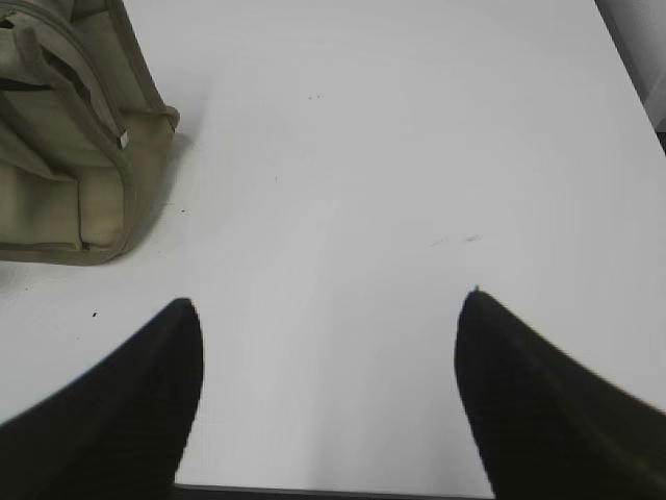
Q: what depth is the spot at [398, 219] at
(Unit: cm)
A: about 43.1 cm
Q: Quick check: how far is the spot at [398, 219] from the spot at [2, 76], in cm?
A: about 28.8 cm
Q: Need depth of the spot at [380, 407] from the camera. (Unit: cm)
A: about 34.0 cm
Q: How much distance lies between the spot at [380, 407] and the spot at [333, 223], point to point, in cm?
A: about 15.5 cm
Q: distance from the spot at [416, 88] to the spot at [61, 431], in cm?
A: about 50.6 cm
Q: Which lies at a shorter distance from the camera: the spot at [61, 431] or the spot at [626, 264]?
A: the spot at [61, 431]
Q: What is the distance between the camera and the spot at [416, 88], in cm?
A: about 52.9 cm
